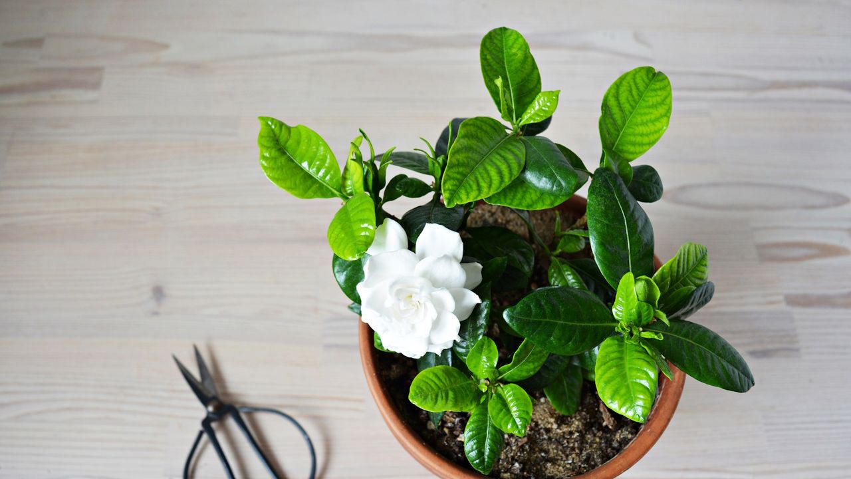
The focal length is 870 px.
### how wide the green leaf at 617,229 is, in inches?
1.2 in

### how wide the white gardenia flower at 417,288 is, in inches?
2.4 in

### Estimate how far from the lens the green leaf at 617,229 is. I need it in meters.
0.416 m

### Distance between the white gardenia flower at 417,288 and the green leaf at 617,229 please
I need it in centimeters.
10.2 cm

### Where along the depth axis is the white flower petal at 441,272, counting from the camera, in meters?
0.399 m

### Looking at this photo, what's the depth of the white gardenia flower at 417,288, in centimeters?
39.7 cm

